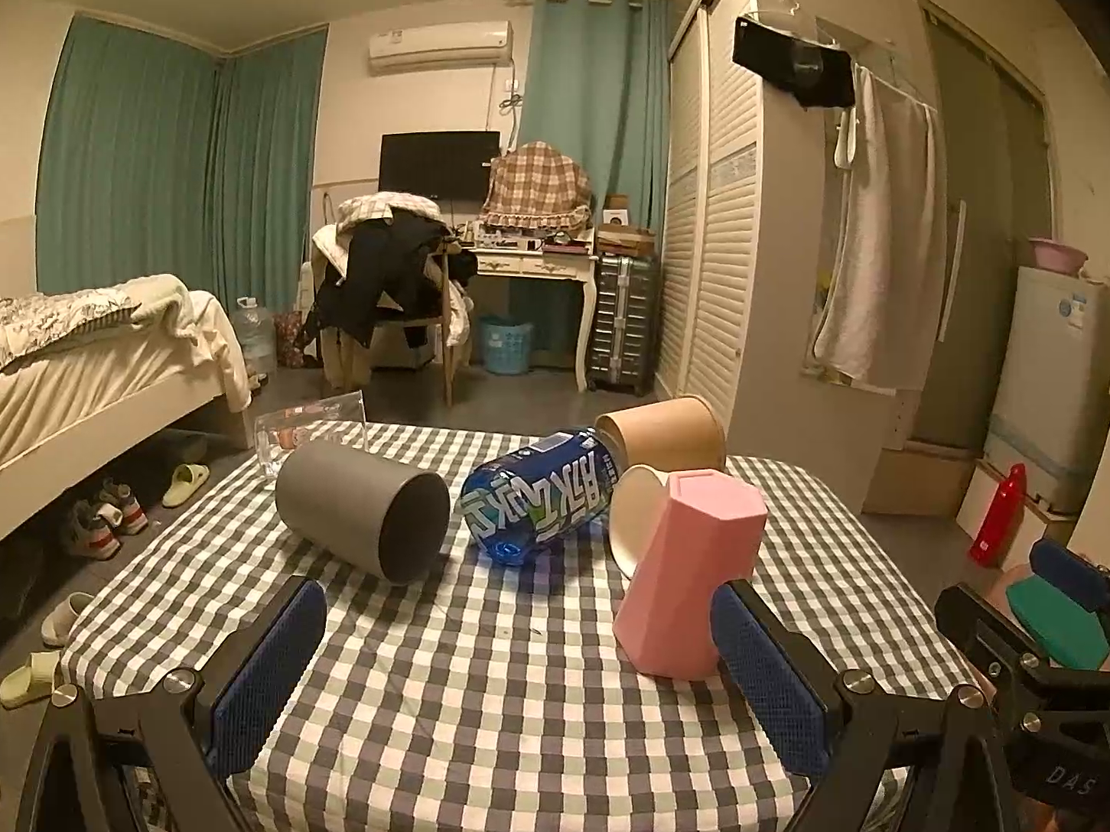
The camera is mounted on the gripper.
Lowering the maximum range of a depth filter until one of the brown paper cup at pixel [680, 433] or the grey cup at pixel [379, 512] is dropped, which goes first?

The brown paper cup.

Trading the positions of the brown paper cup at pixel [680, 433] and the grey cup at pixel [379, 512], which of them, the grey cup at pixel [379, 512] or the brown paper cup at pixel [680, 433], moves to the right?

The grey cup.

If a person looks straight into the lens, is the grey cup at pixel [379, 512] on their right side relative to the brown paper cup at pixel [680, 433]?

Yes.

